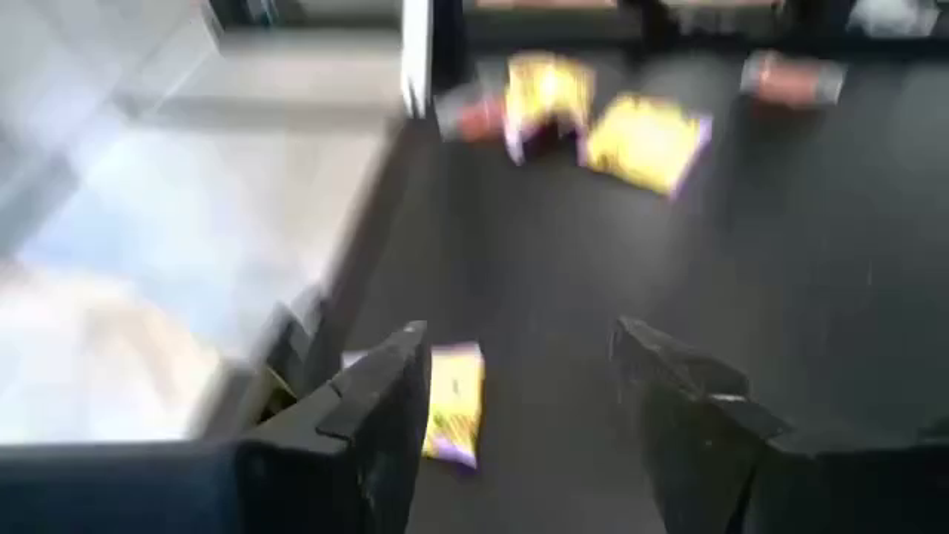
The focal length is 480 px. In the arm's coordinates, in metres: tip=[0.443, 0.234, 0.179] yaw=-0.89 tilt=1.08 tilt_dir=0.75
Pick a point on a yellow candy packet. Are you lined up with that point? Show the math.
Yellow candy packet: at (647, 140)
Spot straight below the gripper: (538, 529)
Error right in the image ≈ 0.114 m
Error up in the image ≈ 0.277 m
Image right, in the arm's axes = (cos(yaw), sin(yaw)) = (cos(-0.89), sin(-0.89)) = (0.629, -0.777)
Image up, in the arm's axes = (-sin(yaw), cos(yaw)) = (0.777, 0.629)
Move = error right * image right + error up * image up = 0.114 * (0.629, -0.777) + 0.277 * (0.777, 0.629) = (0.287, 0.086) m
Goal = tip + move = (0.443, 0.234) + (0.287, 0.086) = (0.730, 0.320) m
Length of the move = sqrt(0.287^2 + 0.086^2) = 0.300 m
Lined up (within 0.02 m)? 0.300 >= 0.02, so no
